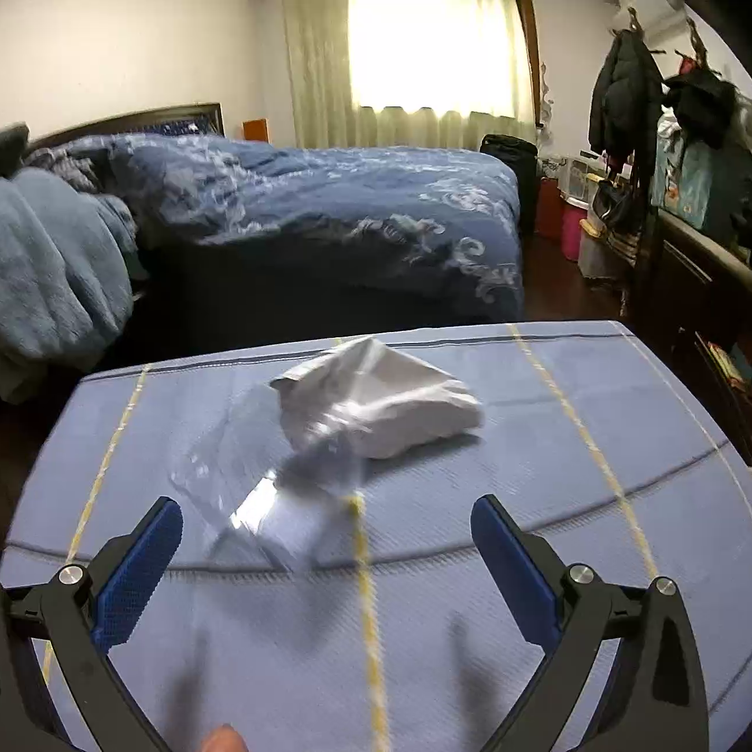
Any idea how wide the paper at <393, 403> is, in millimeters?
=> Around 67 mm
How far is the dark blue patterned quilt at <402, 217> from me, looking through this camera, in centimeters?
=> Around 40.9 cm
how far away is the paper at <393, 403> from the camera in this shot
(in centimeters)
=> Around 18.0 cm
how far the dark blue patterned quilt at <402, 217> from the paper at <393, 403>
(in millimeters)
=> Around 335 mm
